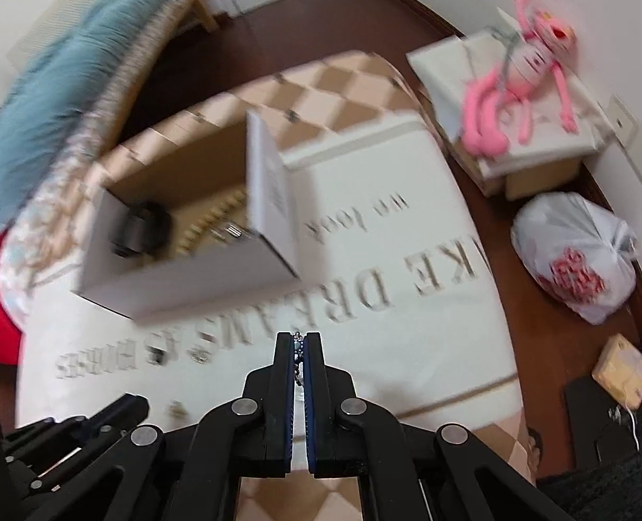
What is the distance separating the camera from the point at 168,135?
1.270ft

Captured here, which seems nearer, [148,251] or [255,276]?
[255,276]

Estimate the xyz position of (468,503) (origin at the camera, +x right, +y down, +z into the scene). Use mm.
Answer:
(30, 48, 46)

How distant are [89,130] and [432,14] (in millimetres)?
1336

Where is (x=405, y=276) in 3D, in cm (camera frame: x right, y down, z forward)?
(5.8, 1.1, 21.9)

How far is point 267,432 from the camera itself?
0.07 metres

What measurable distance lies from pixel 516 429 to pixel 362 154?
248 mm

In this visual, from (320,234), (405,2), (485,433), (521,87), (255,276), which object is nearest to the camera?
(485,433)

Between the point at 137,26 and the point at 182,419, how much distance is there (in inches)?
47.27

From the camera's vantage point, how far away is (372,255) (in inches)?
9.18

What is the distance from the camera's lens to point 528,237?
21.60 inches

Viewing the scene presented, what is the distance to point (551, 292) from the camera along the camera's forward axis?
0.51m

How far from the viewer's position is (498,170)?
0.52 meters

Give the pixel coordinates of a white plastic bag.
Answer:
(574,259)

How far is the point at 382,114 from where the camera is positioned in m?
0.29

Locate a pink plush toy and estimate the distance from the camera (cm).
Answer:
[527,75], 50.4 cm

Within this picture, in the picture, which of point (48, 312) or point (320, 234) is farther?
point (48, 312)

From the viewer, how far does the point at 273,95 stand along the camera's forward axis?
13.95 inches

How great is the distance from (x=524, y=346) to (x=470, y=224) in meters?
0.49
